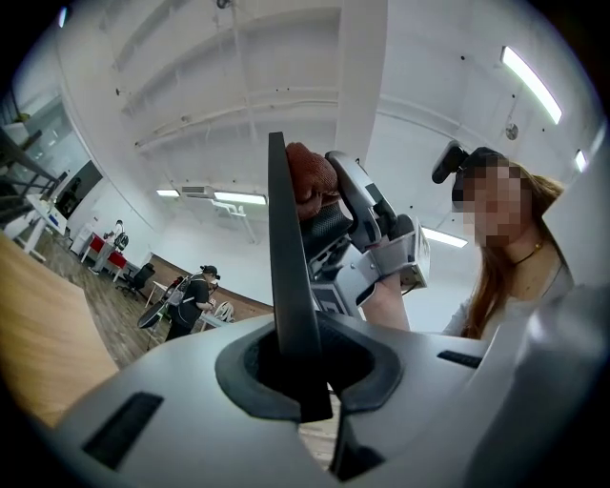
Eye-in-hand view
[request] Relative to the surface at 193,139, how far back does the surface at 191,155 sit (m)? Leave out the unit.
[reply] 0.35
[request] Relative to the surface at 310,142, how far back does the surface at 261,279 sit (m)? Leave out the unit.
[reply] 1.33
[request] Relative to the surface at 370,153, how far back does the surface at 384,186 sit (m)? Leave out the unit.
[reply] 0.35
